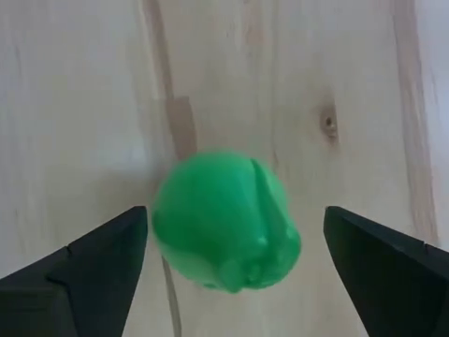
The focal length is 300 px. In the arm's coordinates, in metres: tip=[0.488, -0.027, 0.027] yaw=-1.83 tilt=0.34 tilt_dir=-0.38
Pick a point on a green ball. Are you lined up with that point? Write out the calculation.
Green ball: at (226, 233)
Going straight down, the gripper lands at: (245, 221)
Offset right in the picture ≈ -0.008 m
Offset up in the picture ≈ -0.001 m
Picture right, in the arm's axes = (cos(yaw), sin(yaw)) = (cos(-1.83), sin(-1.83)) = (-0.256, -0.967)
Picture up, in the arm's axes = (-sin(yaw), cos(yaw)) = (0.967, -0.256)
Move = offset right × picture right + offset up × picture up = -0.008 × (-0.256, -0.967) + (-0.001) × (0.967, -0.256) = (0.001, 0.008) m
Goal = tip + move = (0.488, -0.027) + (0.001, 0.008) = (0.489, -0.019) m
Distance to move = √(0.001² + 0.008²) = 0.008 m
Lined up (within 0.02 m)? 0.008 < 0.02, so yes
